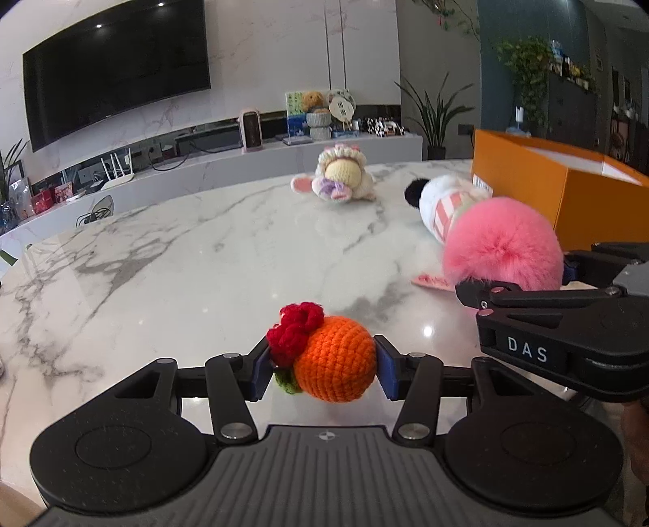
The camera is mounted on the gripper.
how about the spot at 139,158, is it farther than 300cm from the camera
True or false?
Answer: False
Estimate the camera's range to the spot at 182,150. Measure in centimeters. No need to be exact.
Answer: I'd say 151cm.
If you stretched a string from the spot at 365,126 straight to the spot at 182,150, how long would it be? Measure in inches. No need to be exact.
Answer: Straight line: 44in.
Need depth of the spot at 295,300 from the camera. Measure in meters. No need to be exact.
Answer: The camera is 0.25m from the spot at 295,300.
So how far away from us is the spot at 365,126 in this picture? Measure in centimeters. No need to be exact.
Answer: Roughly 173cm from the viewpoint.
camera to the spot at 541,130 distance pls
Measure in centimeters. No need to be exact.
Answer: About 182cm.
